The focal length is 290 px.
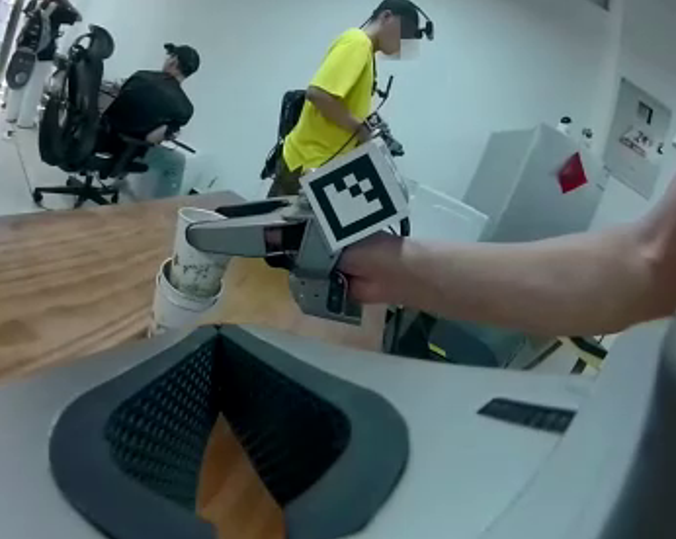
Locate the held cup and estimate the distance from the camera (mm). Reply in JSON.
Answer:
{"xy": [196, 266], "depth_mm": 275}

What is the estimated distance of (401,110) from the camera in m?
1.882

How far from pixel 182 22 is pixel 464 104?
8.493ft

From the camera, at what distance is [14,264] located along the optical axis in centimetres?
23.9

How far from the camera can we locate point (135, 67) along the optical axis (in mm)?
2049

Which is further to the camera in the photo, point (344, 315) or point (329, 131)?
point (329, 131)

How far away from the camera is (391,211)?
239mm

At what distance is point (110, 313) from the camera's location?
0.307 m

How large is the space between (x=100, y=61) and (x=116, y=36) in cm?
227.9

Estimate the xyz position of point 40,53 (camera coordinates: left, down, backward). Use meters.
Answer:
(2.761, -1.954, -1.293)

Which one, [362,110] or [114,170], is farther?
[114,170]

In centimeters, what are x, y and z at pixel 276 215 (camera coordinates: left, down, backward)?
(5.4, -4.7, -26.3)

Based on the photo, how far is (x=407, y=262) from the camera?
28.1cm

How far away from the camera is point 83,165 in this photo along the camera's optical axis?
1.115 m

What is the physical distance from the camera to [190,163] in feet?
6.516

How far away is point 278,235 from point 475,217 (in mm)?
1079

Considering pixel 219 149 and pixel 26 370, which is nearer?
pixel 26 370

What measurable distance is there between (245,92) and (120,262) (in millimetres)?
2170
